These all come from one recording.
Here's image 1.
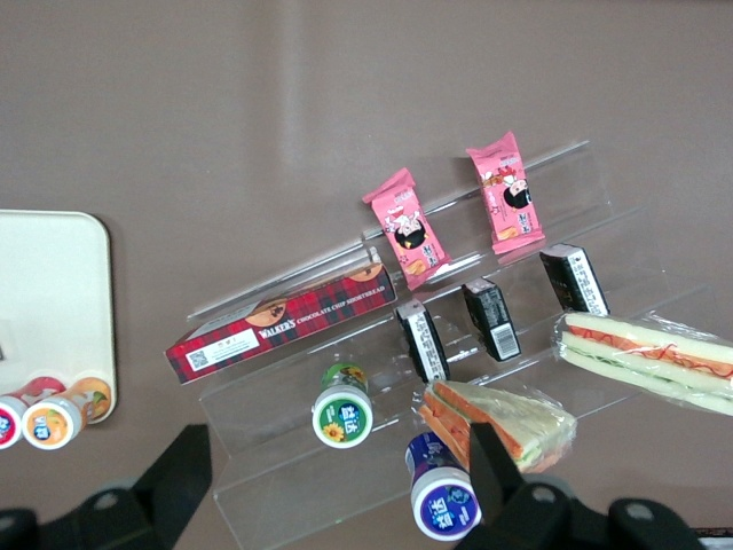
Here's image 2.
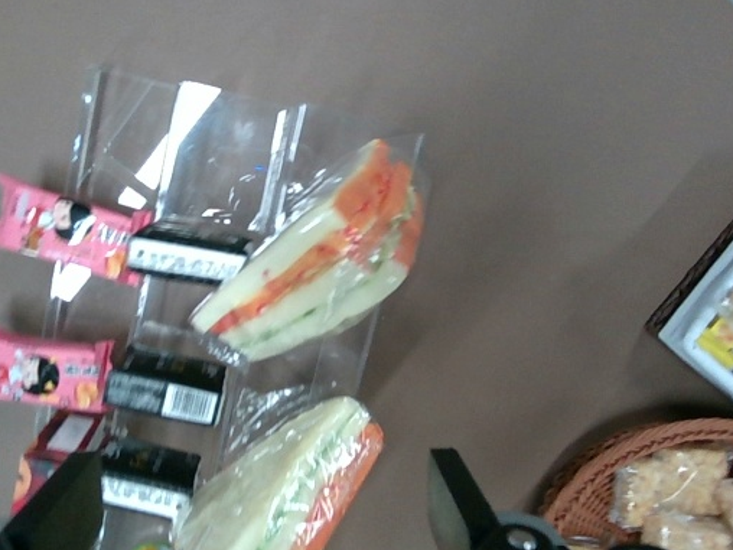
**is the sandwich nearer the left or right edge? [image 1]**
right

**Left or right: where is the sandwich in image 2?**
left

